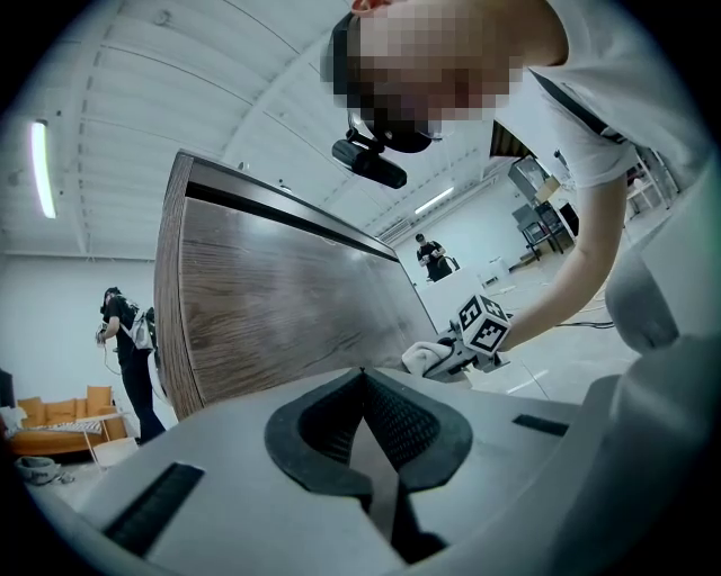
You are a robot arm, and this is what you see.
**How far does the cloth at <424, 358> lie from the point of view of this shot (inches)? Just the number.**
12.3

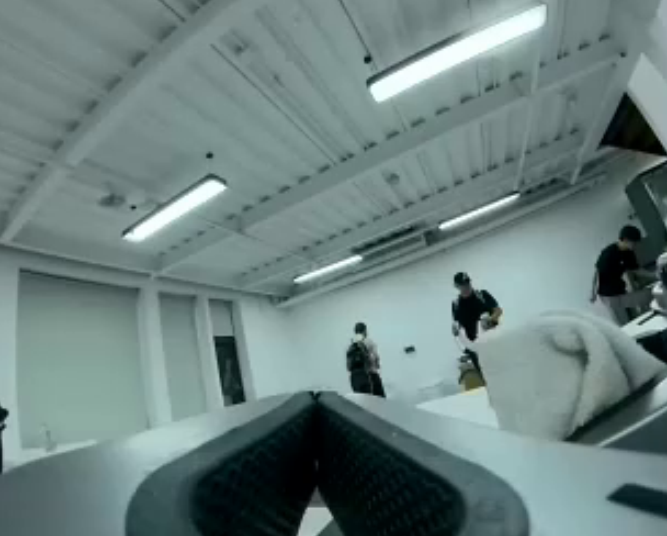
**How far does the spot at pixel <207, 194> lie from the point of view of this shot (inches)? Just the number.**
99.3

